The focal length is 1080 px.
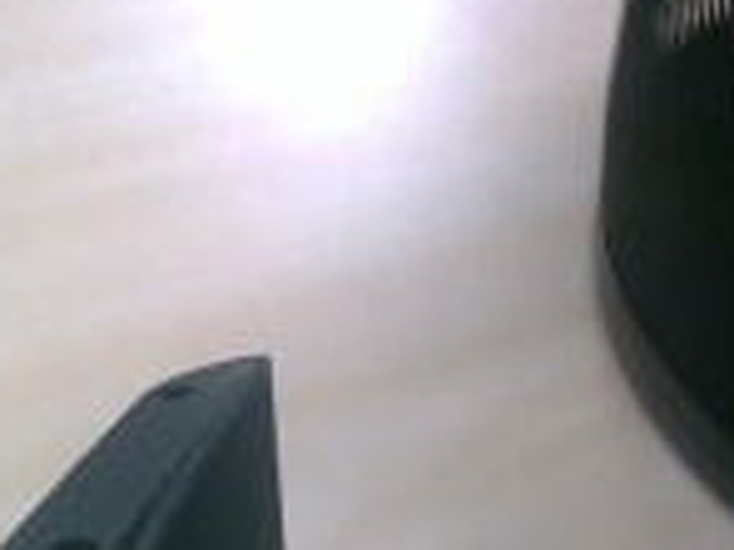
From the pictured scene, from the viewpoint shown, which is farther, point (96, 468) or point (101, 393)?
point (101, 393)

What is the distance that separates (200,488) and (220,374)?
17 millimetres

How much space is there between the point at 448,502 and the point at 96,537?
13.8cm

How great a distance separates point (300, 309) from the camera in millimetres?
236

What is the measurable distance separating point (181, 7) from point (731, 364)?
181 mm

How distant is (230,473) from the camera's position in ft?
0.290

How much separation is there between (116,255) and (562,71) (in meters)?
0.129

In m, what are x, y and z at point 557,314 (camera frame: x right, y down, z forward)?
(0.043, 0.009, 0.237)

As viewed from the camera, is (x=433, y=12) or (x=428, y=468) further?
(x=433, y=12)

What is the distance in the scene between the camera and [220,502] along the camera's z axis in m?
0.087

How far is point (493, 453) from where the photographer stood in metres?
0.213

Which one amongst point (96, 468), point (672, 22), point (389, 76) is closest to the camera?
point (96, 468)

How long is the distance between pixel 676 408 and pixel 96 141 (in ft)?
0.490

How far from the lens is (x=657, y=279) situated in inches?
8.51

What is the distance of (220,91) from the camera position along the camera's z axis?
0.283m

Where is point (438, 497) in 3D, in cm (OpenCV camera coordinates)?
(1.4, 4.3, 20.6)

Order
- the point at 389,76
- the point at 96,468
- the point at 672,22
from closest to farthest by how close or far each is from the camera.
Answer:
the point at 96,468 < the point at 672,22 < the point at 389,76

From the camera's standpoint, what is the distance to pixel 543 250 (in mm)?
250

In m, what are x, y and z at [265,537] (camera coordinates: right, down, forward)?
(-0.009, 0.024, 0.097)

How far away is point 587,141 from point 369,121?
0.056 meters

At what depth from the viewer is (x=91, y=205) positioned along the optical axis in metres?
0.254

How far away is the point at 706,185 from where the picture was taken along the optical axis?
191 mm

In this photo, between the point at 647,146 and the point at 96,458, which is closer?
the point at 96,458
